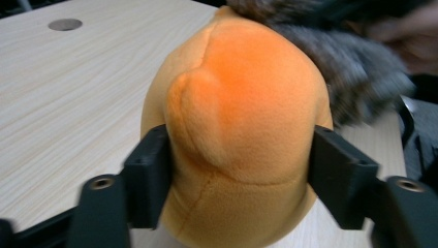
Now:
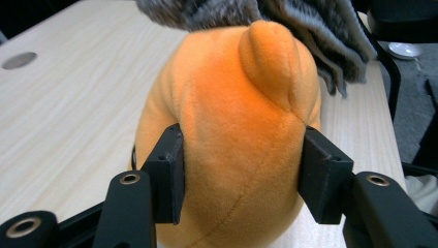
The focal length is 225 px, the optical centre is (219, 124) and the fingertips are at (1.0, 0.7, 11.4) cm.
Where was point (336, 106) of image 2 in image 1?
[356, 133]
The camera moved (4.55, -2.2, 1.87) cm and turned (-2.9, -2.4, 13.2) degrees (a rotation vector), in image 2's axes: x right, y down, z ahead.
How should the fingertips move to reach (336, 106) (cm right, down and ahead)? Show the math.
Same point in image 1: (356, 133)
Lens distortion: small
With the camera's turn undone = (356, 133) rotated by (2.9, 2.4, -13.2) degrees = (367, 88)
Parallax in x = 367 - 336 = 31 px
Pixels from centre = 367 - 219 = 148 px
Depth = (focal length · move right - pixels from centre · move ahead) / parallax = (225 · 4.55 - 148 · 1.87) / 31 = (1023.75 - 276.76) / 31 = 746.99 / 31 = 24.1 cm
Right of the camera = (x - centre x) · depth / focal length = (336 - 219) · 24.1 / 225 = 12.5 cm
Down from the camera = (y - centre y) · depth / focal length = (106 - 124) · 24.1 / 225 = -1.9 cm
From the fingertips = (right, down, depth) - fingertips = (12.5, -1.9, 24.1) - (1.0, 0.7, 11.4) = (11.5, -2.6, 12.7) cm
Between the fingers? no
